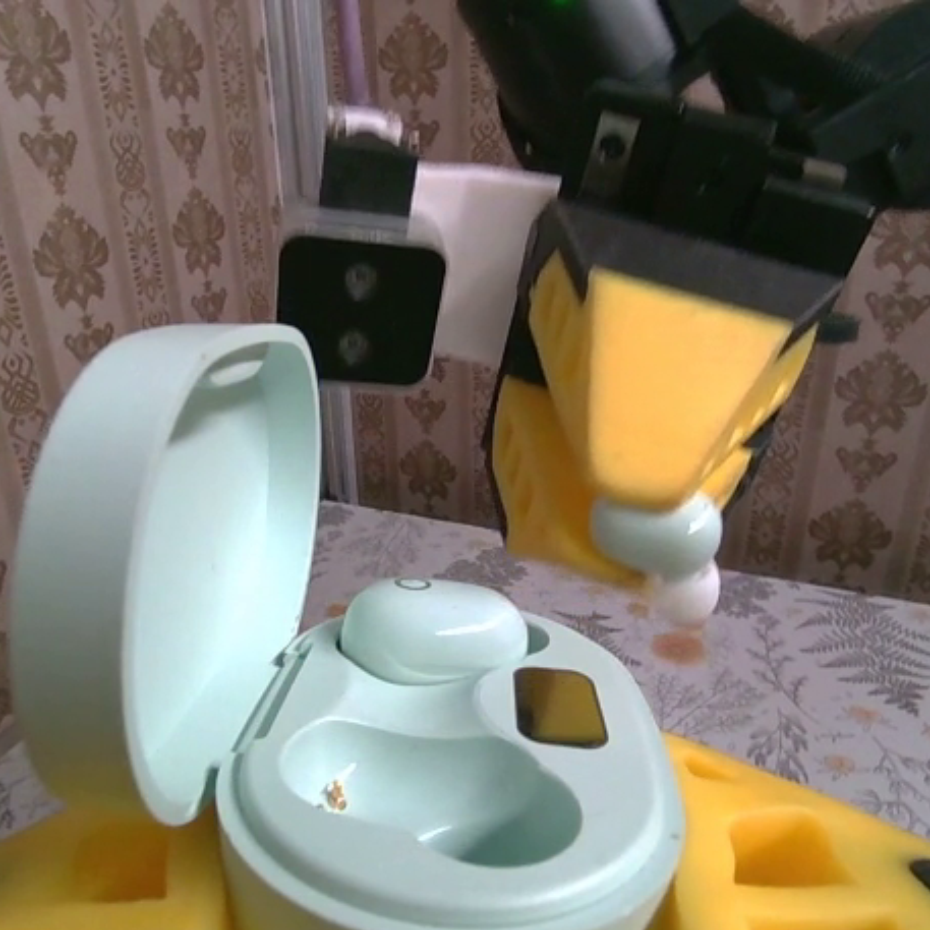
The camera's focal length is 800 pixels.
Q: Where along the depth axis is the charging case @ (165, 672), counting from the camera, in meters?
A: 0.072
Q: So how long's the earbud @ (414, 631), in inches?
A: 0.8
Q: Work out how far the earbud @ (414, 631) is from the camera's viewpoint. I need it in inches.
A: 3.2
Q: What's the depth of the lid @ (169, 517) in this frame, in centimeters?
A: 7.4
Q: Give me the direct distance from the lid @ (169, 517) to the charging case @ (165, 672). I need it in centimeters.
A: 1.4
